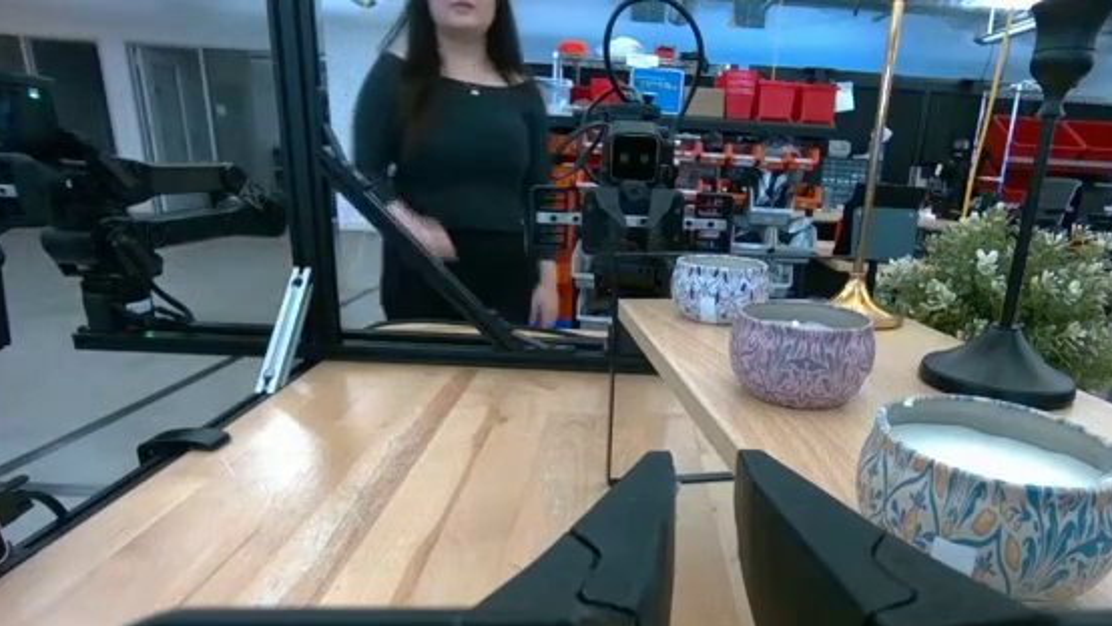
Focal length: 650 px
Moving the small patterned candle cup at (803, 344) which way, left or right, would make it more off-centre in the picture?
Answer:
right
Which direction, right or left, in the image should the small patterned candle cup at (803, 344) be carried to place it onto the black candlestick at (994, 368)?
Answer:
right
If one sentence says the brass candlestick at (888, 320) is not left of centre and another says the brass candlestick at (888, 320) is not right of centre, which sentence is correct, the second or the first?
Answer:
the first
